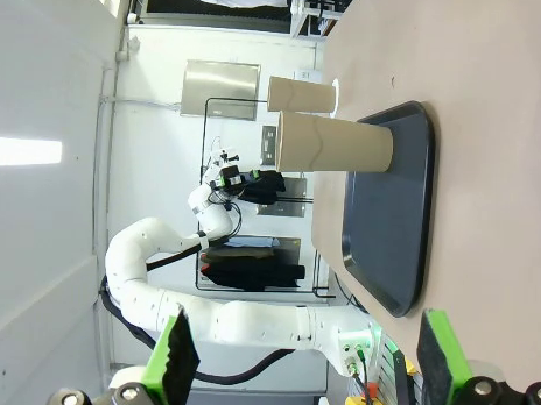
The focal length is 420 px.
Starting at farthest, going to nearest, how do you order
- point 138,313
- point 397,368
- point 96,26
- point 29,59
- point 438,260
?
point 96,26
point 29,59
point 138,313
point 397,368
point 438,260

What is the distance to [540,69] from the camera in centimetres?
25.6

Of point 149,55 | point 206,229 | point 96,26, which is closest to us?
point 206,229

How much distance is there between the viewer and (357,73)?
2.533ft

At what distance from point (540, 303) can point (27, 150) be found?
10.390 feet

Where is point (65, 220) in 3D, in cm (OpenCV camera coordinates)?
(-177.8, 15.4, 338.5)

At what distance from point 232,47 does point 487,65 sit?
429.9cm

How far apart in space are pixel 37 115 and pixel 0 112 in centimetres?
47.9

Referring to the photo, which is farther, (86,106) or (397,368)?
(86,106)

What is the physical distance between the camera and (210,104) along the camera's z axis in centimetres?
430.4

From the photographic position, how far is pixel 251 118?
4339 millimetres

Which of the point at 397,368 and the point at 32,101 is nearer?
the point at 397,368

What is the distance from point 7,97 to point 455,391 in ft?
9.829

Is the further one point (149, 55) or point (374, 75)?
point (149, 55)

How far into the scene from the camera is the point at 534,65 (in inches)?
10.36

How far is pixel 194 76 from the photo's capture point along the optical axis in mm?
4289

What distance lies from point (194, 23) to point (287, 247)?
2604 mm

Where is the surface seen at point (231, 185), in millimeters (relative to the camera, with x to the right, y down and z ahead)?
(-115, -49, 1233)

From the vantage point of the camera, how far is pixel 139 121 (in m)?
4.281

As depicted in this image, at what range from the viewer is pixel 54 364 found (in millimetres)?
3073

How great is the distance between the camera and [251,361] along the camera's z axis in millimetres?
4377

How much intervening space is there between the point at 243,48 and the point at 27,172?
258.3 cm

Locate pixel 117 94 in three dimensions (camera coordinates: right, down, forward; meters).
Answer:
(-1.656, -1.149, 4.252)
